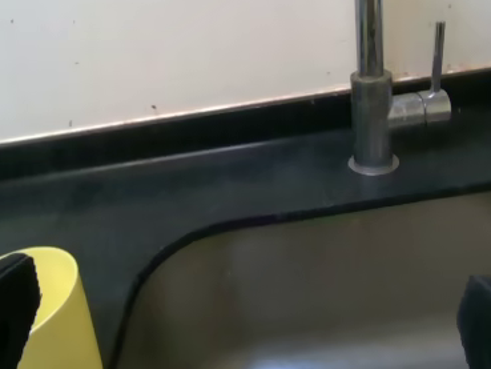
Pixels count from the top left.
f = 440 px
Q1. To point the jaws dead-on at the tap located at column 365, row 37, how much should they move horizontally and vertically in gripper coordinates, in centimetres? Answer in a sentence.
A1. Move the gripper 9.7 centimetres to the right and 3.0 centimetres down.

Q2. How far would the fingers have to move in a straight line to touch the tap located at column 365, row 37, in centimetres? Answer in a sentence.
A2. The Euclidean distance from the gripper fingertips to the tap located at column 365, row 37 is 32.5 centimetres.

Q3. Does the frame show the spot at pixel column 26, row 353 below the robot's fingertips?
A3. Yes.

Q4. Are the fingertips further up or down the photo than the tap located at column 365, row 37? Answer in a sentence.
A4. The fingertips are further down in the photo.

